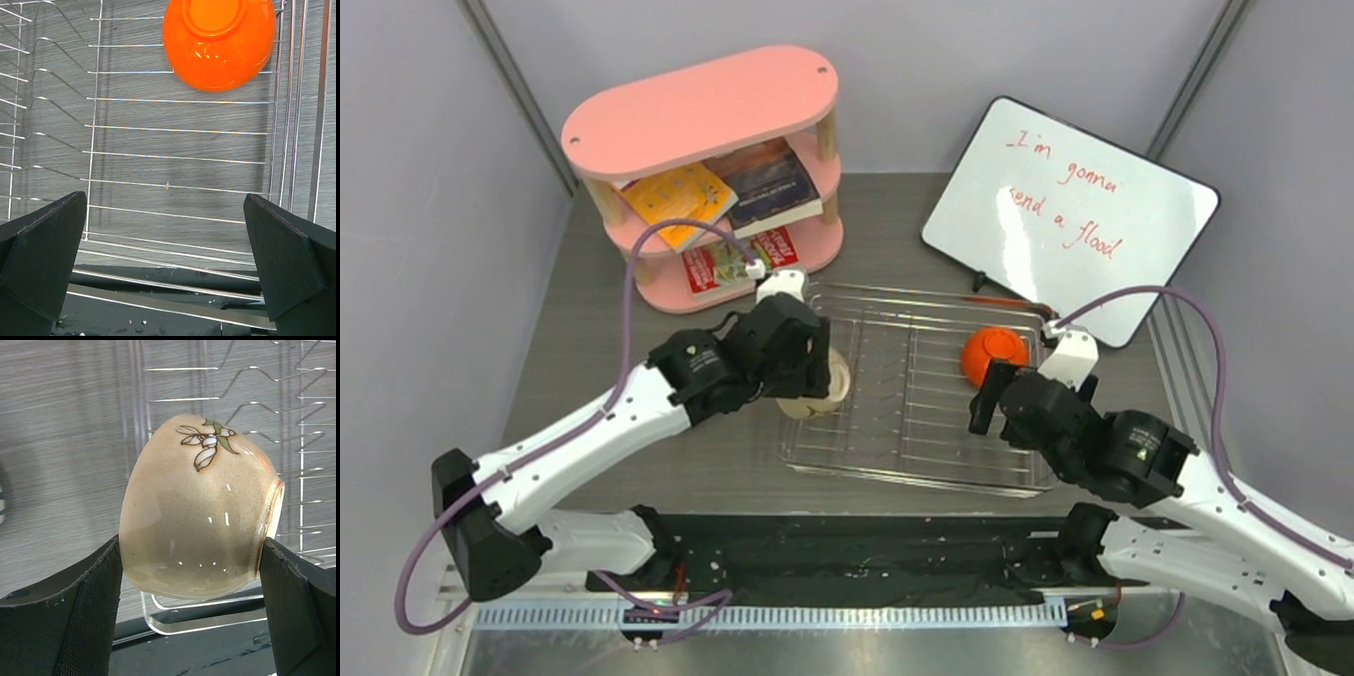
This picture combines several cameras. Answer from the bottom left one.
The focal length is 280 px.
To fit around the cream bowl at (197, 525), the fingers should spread 8 cm.
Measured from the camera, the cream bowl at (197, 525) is 12 cm away.
